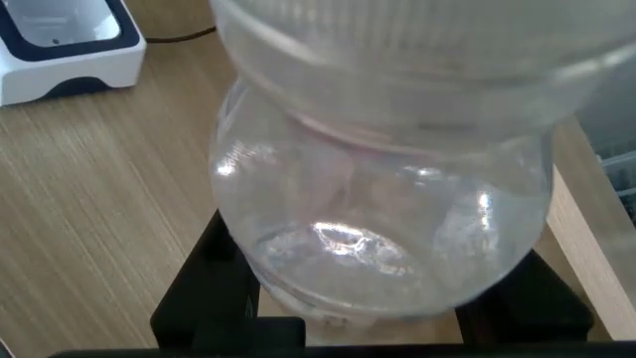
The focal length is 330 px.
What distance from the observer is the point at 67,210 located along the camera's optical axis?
267 millimetres

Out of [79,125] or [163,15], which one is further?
[163,15]

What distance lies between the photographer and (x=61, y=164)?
274 millimetres

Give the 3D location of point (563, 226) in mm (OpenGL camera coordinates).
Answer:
(211, -43, -272)

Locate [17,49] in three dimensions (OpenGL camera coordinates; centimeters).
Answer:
(-21.4, 9.1, -23.2)

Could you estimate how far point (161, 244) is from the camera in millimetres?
305

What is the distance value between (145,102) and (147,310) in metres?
0.204

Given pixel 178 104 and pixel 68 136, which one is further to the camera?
pixel 178 104

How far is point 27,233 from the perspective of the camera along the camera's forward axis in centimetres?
24.8

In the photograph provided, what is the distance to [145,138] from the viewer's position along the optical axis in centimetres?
32.5

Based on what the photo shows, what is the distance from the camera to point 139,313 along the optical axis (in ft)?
0.909

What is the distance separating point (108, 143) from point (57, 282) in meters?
0.126

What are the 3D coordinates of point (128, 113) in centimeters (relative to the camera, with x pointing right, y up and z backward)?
(-18.7, 6.2, -32.2)

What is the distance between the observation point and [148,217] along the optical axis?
12.02 inches

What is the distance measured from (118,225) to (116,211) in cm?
1.3

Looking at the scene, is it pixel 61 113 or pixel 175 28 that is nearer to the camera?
pixel 61 113

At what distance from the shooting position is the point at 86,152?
0.289 m

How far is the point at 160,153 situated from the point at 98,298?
5.60 inches

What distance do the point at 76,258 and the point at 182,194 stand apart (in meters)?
0.103

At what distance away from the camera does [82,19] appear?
0.861 ft

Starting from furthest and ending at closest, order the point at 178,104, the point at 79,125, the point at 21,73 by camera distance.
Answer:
the point at 178,104
the point at 79,125
the point at 21,73

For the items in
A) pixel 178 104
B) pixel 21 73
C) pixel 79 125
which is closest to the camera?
pixel 21 73

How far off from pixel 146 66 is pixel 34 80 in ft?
0.381
